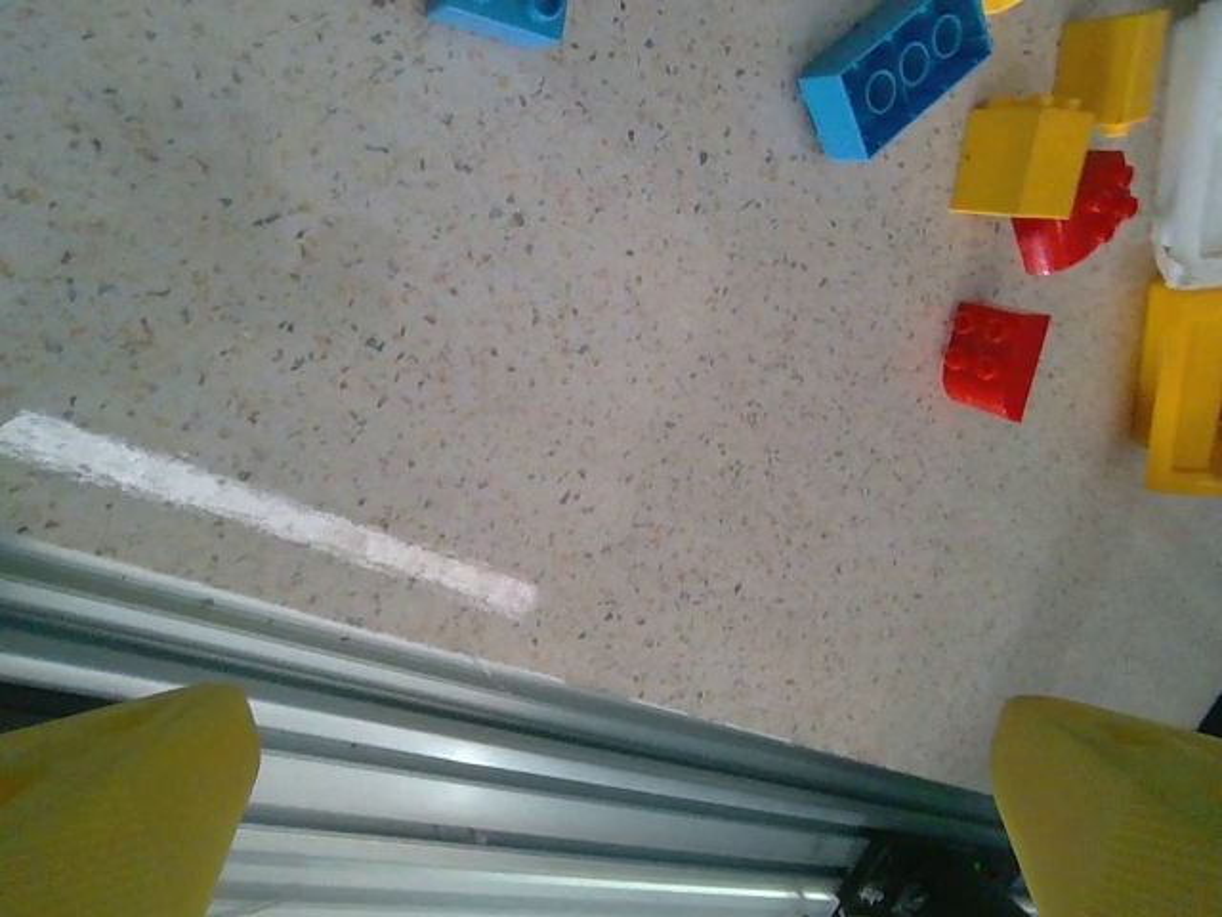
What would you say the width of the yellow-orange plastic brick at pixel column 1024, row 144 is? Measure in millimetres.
Approximately 44 mm

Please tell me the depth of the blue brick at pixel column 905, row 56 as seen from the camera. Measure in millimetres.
Approximately 248 mm

